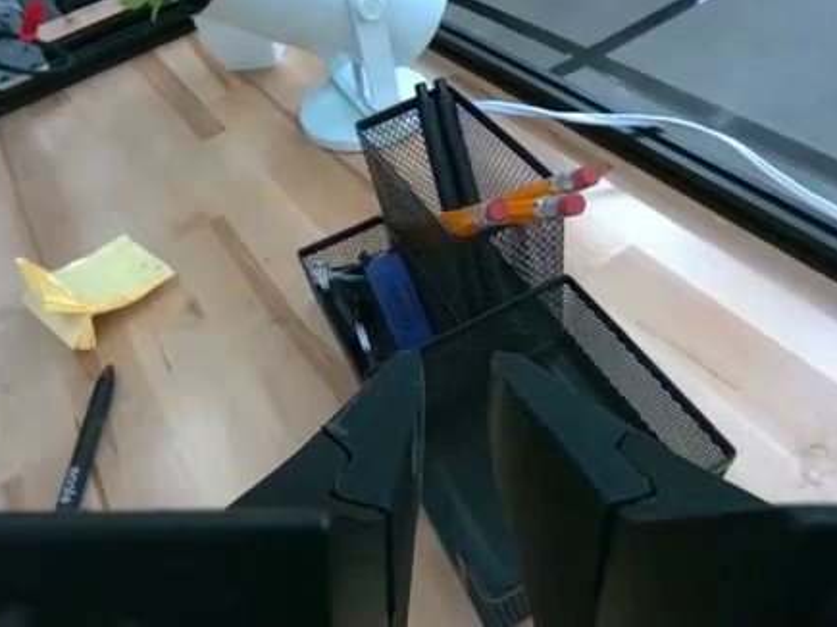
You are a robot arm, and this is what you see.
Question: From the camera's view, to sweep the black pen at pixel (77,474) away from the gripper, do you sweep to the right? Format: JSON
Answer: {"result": "no"}

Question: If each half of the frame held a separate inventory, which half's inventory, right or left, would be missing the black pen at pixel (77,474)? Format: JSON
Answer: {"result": "right"}

